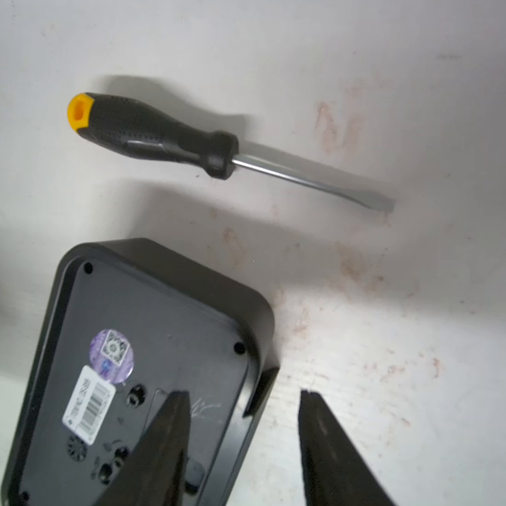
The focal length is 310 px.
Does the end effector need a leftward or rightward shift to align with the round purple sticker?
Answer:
left
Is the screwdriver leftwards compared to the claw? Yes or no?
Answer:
yes
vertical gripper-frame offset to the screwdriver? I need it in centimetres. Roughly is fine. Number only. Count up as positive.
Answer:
7
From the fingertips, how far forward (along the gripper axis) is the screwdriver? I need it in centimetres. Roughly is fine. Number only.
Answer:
9
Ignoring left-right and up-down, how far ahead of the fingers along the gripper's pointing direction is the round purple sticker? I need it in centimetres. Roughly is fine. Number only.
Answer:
4
